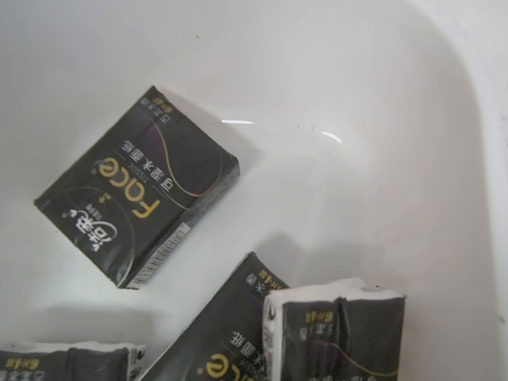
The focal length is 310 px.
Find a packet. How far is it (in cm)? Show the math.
Location: (129, 198)
Edges: (82, 250), (200, 129)
Apparent size = sqrt((200 - 82)^2 + (250 - 129)^2) = 169 px
Real size ≈ 6.1 cm
Distance = focal length * real size / apparent size = 310 * 6.1 / 169 = 11.2 cm
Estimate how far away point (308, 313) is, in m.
0.082
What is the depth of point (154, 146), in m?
0.119
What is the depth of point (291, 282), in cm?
13.1
